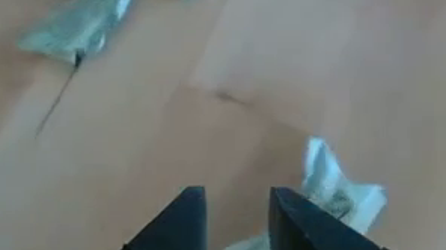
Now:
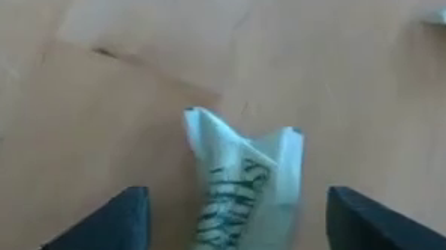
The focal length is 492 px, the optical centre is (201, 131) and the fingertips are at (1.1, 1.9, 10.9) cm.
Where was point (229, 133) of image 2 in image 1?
[334, 163]
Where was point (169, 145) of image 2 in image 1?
[271, 170]
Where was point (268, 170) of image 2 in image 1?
[351, 207]
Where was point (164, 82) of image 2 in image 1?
[269, 122]
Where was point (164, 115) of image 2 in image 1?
[269, 147]
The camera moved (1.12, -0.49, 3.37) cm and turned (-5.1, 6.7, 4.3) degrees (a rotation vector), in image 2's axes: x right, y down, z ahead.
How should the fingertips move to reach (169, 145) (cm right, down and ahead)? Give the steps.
Match in image 1: (271, 170)
Lens distortion: small
Corrected for the turn = (271, 170) rotated by (5.1, -6.7, -4.3) degrees = (214, 123)
Disparity in x = 214 - 169 = 45 px
Pixels from centre = 214 - 201 = 13 px
Depth = (focal length × move right - pixels from centre × move ahead) / disparity = (492 × 1.12 - 13 × 3.37) / 45 = (551.04 - 43.81) / 45 = 507.23 / 45 = 11.3 cm
Right of the camera = (x - centre x) × depth / focal length = (169 - 201) × 11.3 / 492 = -0.7 cm
Down from the camera = (y - centre y) × depth / focal length = (145 - 131) × 11.3 / 492 = 0.3 cm
From the fingertips = (right, down, depth) - fingertips = (-0.7, 0.3, 11.3) - (1.1, 1.9, 10.9) = (-1.8, -1.6, 0.4) cm
Would the fingertips close on that exact spot? maybe
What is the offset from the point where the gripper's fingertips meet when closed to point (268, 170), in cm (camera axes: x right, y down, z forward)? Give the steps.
Match in image 1: (351, 207)
Lens distortion: small
Corrected for the turn = (351, 207) rotated by (5.1, -6.7, -4.3) degrees = (292, 152)
Disparity in x = 292 - 268 = 24 px
Pixels from centre = 292 - 201 = 91 px
Depth = (focal length × move right - pixels from centre × move ahead) / disparity = (492 × 1.12 - 91 × 3.37) / 24 = (551.04 - 306.67) / 24 = 244.37 / 24 = 10.2 cm
Right of the camera = (x - centre x) × depth / focal length = (268 - 201) × 10.2 / 492 = 1.4 cm
Down from the camera = (y - centre y) × depth / focal length = (170 - 131) × 10.2 / 492 = 0.8 cm
From the fingertips = (right, down, depth) - fingertips = (1.4, 0.8, 10.2) - (1.1, 1.9, 10.9) = (0.3, -1.1, -0.7) cm
Would the fingertips close on that exact spot? maybe
